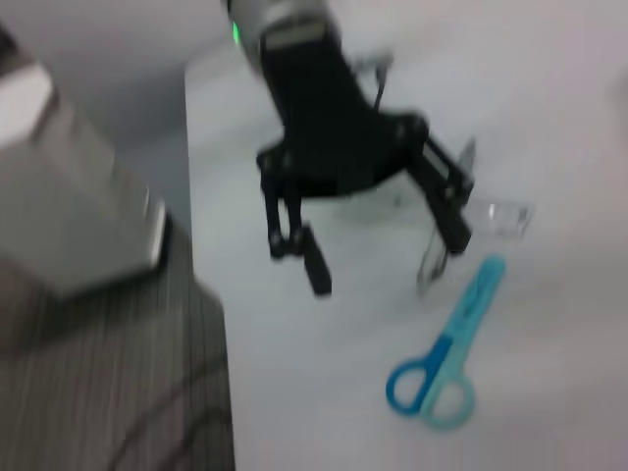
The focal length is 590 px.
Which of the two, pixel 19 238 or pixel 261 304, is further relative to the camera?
pixel 19 238

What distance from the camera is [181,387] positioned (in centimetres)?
142.2

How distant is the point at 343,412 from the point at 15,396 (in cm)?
154.2

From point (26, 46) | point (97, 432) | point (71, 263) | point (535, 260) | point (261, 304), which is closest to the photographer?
point (535, 260)

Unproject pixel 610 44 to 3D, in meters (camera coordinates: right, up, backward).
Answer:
(0.239, 0.158, -0.493)

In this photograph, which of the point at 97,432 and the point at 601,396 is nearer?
the point at 601,396

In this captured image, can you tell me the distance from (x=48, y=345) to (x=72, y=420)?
1.002 ft

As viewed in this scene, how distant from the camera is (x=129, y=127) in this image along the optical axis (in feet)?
2.80

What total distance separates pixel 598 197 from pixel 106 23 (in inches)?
24.35

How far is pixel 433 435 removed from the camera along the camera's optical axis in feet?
1.09

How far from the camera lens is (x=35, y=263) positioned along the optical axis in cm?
162.0

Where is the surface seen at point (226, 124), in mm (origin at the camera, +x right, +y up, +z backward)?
(-101, 122, -642)

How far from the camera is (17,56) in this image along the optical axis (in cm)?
341.8

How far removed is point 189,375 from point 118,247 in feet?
1.43

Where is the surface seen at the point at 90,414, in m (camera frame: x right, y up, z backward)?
(-0.565, -0.438, -1.479)

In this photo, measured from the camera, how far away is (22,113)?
1488 mm

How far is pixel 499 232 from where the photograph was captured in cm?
40.8

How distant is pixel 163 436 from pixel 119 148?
0.76 metres

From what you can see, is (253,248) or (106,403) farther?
(106,403)

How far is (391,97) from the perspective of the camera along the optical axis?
22.04 inches

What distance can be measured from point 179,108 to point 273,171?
588mm

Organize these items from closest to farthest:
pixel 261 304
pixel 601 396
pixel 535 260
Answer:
1. pixel 601 396
2. pixel 535 260
3. pixel 261 304

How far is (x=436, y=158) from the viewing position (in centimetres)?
30.2
